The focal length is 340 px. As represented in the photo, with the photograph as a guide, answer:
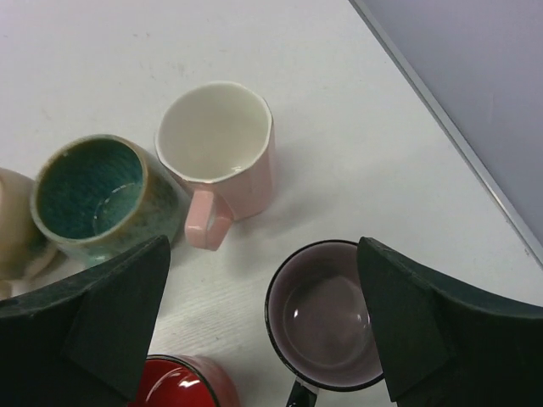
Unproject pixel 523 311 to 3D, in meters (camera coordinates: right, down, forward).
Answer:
(0.051, 0.023, 0.068)

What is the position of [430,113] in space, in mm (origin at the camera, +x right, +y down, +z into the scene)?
(166, -93, 352)

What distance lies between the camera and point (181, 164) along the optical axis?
0.233 m

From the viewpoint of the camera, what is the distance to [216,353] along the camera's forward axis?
270 millimetres

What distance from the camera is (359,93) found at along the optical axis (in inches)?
14.33

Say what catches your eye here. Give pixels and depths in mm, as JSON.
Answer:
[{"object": "teal mug", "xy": [97, 195], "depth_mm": 307}, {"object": "pink mug", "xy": [221, 144], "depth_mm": 267}]

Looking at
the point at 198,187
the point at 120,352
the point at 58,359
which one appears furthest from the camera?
the point at 198,187

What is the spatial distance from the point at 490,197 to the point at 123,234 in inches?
12.61

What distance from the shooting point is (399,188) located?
31.9 cm

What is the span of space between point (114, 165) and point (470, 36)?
36.9cm

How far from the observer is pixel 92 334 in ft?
0.272

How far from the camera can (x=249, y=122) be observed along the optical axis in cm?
25.1

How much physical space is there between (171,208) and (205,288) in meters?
0.076

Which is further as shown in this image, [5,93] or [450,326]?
[5,93]

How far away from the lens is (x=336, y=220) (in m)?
0.309

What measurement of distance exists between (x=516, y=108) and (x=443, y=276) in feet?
0.998

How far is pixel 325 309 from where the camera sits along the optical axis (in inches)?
10.59

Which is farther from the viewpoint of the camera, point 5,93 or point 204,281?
point 5,93
